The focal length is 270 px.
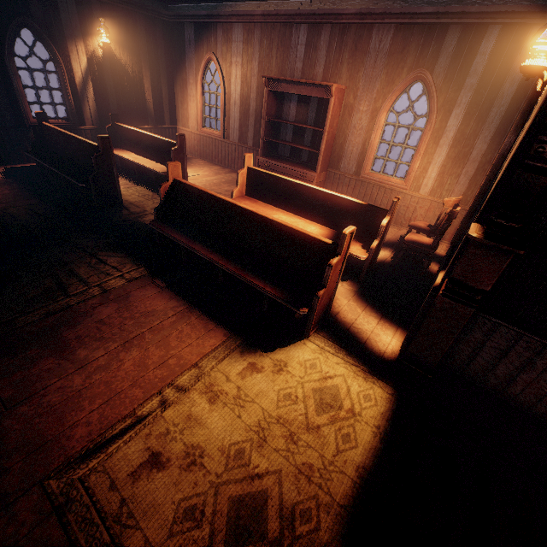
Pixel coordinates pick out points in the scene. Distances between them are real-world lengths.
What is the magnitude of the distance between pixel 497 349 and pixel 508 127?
14.8 ft

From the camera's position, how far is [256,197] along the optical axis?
5562 mm

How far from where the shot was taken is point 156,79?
8938 mm

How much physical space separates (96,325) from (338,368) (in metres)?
2.72

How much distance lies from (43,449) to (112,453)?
51 cm

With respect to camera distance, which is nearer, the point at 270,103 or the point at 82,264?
the point at 82,264

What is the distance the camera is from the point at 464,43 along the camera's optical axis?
4.88 metres

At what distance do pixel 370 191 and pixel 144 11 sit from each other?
8.29 metres

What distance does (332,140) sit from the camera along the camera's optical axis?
6.83 metres

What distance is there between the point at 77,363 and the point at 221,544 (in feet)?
6.60

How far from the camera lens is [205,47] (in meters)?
8.12

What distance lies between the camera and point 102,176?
5.35 metres

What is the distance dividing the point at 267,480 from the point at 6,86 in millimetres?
9679

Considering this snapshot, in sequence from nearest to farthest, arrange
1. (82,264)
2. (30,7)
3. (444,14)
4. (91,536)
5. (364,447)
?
(91,536), (364,447), (82,264), (444,14), (30,7)

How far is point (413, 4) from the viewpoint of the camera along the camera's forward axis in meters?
5.02

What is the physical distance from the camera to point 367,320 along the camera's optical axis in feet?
12.1

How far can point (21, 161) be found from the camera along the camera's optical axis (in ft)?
23.5

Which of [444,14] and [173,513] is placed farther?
[444,14]

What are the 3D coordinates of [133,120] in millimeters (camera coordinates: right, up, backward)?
(-4559, 4977, -8922)

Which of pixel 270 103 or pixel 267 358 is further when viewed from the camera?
pixel 270 103

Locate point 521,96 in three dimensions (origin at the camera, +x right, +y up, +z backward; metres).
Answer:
(4.27, 3.05, -4.71)

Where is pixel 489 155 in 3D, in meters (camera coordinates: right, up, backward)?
(4.14, 2.27, -5.25)

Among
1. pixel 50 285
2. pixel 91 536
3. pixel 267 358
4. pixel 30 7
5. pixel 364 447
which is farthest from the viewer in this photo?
pixel 30 7
